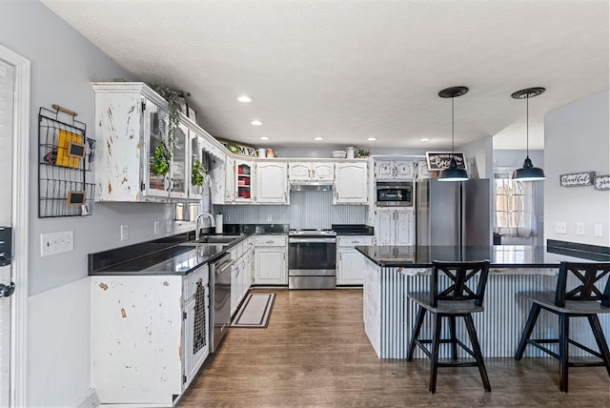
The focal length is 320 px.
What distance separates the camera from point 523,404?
2.14 meters

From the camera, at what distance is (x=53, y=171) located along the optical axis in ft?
5.93

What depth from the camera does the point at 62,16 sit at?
1812 millimetres

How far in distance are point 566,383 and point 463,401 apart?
80 centimetres

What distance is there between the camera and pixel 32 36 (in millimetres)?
1662

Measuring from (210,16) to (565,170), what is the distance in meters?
3.71

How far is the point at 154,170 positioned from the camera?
2.32 metres

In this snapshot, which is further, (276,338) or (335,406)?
(276,338)

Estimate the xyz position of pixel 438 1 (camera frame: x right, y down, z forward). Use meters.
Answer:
(0.69, -1.04, 1.64)

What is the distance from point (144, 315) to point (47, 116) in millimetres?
1299

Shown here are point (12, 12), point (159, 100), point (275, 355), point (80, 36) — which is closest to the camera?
point (12, 12)

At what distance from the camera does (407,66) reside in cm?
240

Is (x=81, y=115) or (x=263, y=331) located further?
(x=263, y=331)

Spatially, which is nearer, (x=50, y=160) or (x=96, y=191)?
(x=50, y=160)

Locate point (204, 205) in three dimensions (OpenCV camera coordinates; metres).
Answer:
(-1.42, 0.02, 4.54)

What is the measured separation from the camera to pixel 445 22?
5.98 feet

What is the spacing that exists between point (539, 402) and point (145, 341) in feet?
8.72

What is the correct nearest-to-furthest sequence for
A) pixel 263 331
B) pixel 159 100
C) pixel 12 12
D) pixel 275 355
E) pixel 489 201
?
pixel 12 12, pixel 159 100, pixel 275 355, pixel 263 331, pixel 489 201

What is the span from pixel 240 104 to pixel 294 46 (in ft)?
4.40

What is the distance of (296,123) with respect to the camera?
4066 millimetres

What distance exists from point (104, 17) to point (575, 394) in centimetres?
390

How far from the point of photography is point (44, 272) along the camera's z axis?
5.67ft

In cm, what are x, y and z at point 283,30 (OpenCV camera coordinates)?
(-13, -104, 192)
